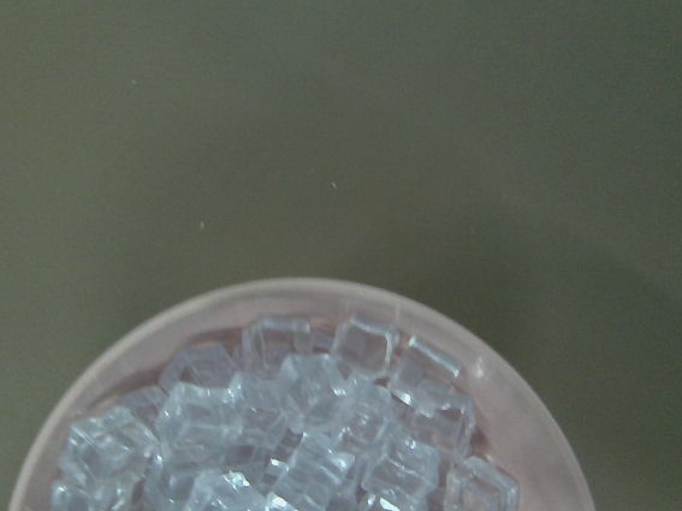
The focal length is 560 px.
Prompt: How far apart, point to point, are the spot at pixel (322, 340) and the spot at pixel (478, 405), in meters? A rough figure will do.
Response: 0.07 m.

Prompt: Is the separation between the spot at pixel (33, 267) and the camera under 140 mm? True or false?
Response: False.

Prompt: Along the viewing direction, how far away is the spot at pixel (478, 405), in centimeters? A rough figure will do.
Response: 23 cm.

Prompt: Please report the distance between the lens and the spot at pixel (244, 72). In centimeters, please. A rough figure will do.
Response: 29 cm.

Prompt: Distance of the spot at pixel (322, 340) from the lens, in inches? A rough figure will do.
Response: 9 in.

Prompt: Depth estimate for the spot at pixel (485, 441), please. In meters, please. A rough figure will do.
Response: 0.24 m.

